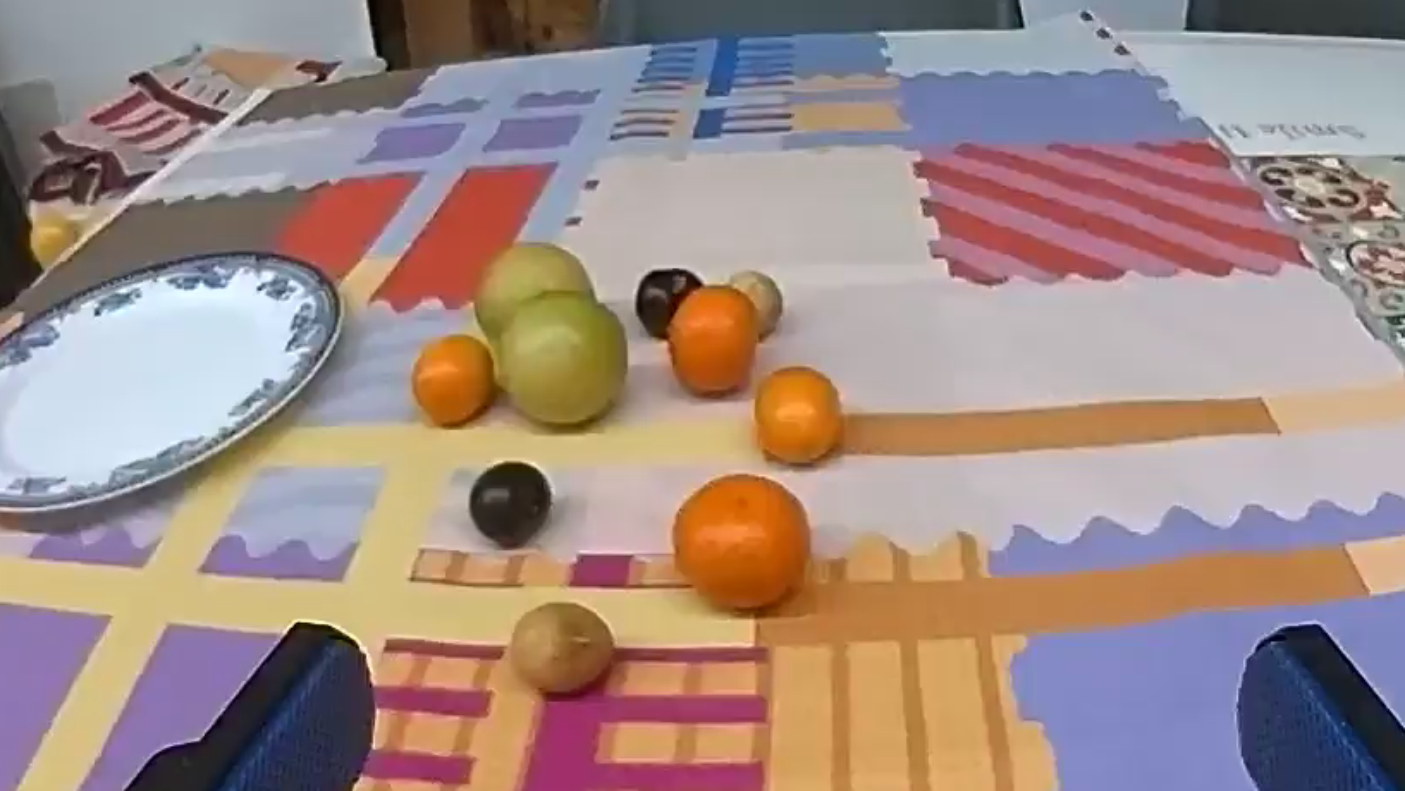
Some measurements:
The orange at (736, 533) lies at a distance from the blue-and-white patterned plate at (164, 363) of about 319 millimeters.
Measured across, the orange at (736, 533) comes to 39 millimeters.
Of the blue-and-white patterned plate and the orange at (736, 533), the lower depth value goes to the orange.
